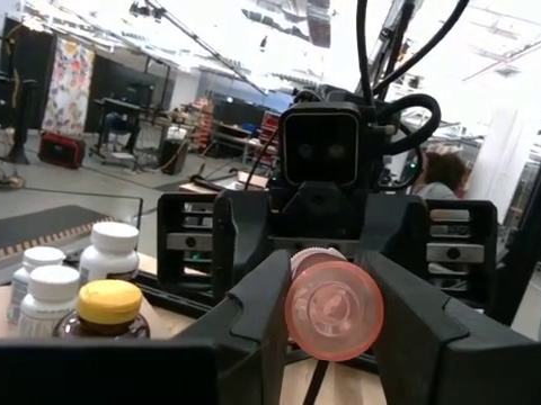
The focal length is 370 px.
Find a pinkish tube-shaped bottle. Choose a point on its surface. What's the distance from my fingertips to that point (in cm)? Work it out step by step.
Where the fingertips would meet: pixel (332, 268), depth ≈ 11.0 cm
Pinkish tube-shaped bottle: pixel (333, 315), depth ≈ 8.1 cm
Forward = object depth - fingertip depth = 8.1 - 11.0 = -2.9 cm
Right of the fingertips ≈ -0.3 cm
Down from the fingertips ≈ 0.5 cm
Total distance = √(forward² + right² + down²) = √((-2.9)² + (-0.3)² + 0.5²) = 3.0 cm
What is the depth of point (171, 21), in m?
5.027
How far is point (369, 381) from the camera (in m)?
0.582
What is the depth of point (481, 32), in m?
4.088
